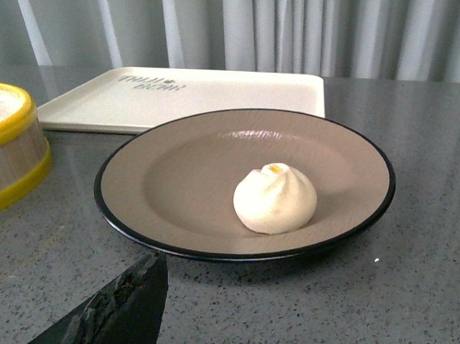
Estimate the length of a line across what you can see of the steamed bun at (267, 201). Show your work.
Physical size: about 5.6 cm
Edge pixels: (236, 212), (313, 186)
Size in the image = sqrt((313 - 236)^2 + (212 - 186)^2) = 81 px
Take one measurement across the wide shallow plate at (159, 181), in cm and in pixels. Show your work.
Physical size: about 21.2 cm
Edge pixels: (94, 185), (395, 185)
Size in the image = 395 - 94 = 301 px
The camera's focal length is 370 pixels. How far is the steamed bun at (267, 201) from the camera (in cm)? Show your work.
Distance from the camera = focal length * physical size / size in the image = 370 * 5.6 / 81 = 25.6 cm
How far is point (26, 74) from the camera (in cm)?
71.2
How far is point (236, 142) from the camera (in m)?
0.366
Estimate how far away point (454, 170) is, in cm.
39.2
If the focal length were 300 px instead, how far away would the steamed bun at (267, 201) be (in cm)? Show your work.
Distance from the camera = focal length * physical size / size in the image = 300 * 5.6 / 81 = 20.7 cm
